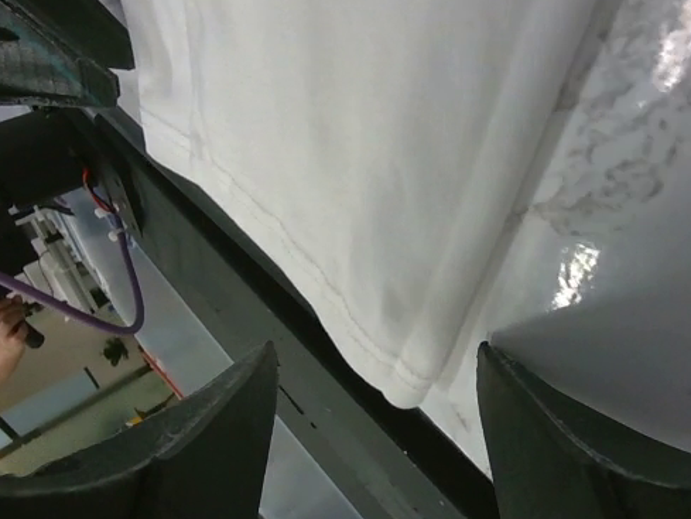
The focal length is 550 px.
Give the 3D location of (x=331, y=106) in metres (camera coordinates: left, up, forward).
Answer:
(0.004, 0.040, 0.148)

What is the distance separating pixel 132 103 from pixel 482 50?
0.813ft

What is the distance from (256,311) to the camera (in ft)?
0.976

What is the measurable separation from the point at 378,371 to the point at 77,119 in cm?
33.9

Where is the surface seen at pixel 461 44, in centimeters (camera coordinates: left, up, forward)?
(-2.2, 4.1, 10.6)

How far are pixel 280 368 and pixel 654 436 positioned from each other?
0.736ft

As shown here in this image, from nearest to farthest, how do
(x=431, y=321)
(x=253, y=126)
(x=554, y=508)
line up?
1. (x=554, y=508)
2. (x=431, y=321)
3. (x=253, y=126)

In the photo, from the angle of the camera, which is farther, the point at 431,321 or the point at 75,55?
the point at 75,55

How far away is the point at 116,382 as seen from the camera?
4.160 m

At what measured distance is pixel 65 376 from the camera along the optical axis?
398.9 cm

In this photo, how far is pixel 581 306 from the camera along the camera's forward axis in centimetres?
11.1

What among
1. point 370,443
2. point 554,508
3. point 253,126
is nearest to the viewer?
point 554,508

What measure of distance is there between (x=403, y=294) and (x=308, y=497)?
1.031 ft

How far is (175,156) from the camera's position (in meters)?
0.251

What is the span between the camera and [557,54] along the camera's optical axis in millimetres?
90

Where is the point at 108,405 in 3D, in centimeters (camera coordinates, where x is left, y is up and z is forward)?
(176.1, -108.4, 417.5)

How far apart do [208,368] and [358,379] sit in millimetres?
281

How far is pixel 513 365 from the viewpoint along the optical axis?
122 millimetres

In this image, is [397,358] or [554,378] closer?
[554,378]

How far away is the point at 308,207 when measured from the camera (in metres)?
0.182

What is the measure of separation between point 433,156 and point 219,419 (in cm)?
7.2

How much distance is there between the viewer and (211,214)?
1.004 feet

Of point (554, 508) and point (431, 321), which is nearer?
point (554, 508)
